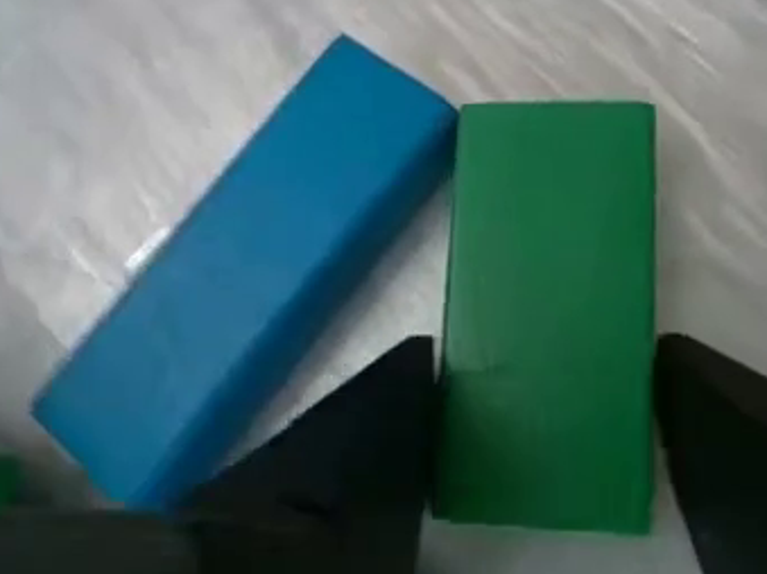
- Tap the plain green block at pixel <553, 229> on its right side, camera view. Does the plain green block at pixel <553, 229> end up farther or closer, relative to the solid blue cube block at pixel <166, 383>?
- Closer
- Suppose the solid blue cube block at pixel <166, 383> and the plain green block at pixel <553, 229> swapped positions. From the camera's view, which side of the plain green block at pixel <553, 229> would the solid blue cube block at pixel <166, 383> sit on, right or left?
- Right
